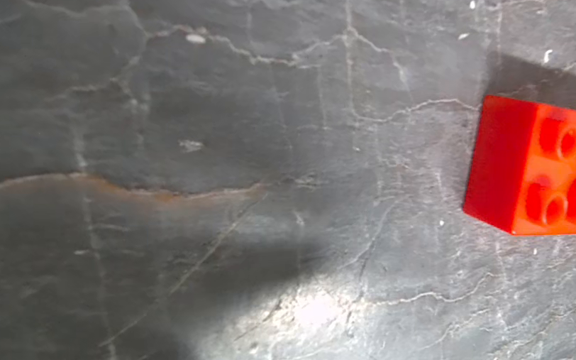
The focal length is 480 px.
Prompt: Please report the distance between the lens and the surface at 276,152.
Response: 104 millimetres

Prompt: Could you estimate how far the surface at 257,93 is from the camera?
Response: 100 millimetres

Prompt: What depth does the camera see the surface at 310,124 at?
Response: 105 millimetres

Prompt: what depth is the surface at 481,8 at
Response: 116 millimetres

